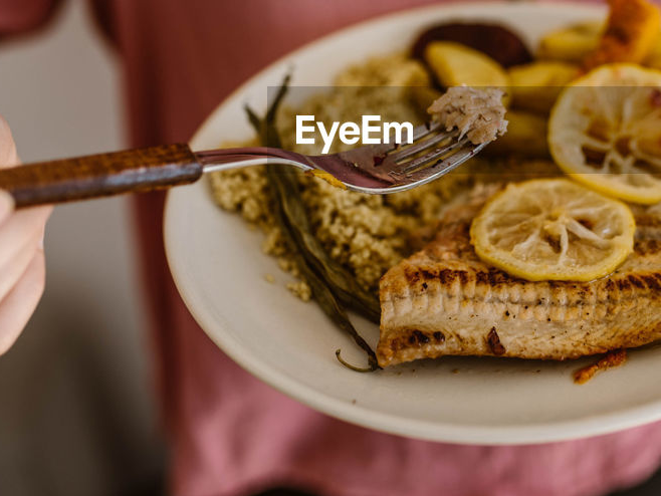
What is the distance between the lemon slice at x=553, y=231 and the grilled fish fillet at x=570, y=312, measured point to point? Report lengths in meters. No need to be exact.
0.03 meters
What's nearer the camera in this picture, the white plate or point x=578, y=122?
The white plate
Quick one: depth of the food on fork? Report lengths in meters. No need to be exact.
0.35 meters
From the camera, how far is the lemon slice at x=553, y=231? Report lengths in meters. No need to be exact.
0.34 meters
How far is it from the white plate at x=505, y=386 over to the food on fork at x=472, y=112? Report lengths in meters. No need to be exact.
0.10 meters
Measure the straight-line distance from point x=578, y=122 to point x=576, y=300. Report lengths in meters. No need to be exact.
0.09 meters
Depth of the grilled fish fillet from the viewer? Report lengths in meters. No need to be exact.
0.32 meters
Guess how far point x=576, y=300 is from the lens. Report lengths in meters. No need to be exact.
0.32 meters
